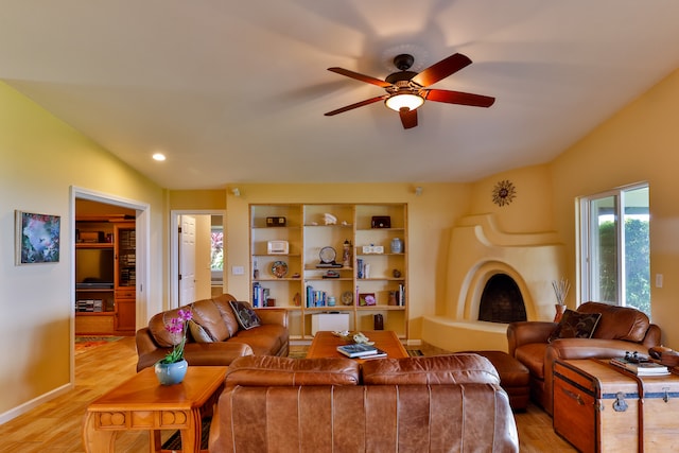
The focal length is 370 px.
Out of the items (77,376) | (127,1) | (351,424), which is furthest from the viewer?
(77,376)

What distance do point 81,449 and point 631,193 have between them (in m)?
5.10

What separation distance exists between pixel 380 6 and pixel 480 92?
1.38m

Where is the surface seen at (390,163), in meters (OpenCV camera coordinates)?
(0.66, -0.81, 4.82)

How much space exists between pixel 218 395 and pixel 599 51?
3514 mm

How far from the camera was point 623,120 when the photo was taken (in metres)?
3.57

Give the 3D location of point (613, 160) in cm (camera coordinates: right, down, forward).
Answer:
(272, -65, 371)

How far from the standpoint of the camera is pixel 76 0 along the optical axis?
2.20 m

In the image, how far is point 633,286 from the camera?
11.7ft

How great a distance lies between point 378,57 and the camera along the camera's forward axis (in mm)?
2691

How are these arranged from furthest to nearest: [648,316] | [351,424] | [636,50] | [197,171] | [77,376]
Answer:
[197,171] → [77,376] → [648,316] → [636,50] → [351,424]

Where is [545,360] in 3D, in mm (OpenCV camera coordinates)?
(1672, 1083, 3031)

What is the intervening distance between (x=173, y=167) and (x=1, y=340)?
2.58m

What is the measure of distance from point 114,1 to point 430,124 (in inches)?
110

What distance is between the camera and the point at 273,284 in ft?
18.8

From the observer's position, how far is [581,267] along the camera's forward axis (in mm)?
4328

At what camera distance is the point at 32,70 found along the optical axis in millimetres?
2885

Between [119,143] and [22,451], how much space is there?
297 cm

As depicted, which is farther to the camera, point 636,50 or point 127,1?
point 636,50

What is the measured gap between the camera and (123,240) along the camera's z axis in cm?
608

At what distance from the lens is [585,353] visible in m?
2.82

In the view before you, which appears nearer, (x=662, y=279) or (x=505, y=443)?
(x=505, y=443)

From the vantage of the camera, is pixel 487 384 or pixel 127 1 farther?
pixel 127 1
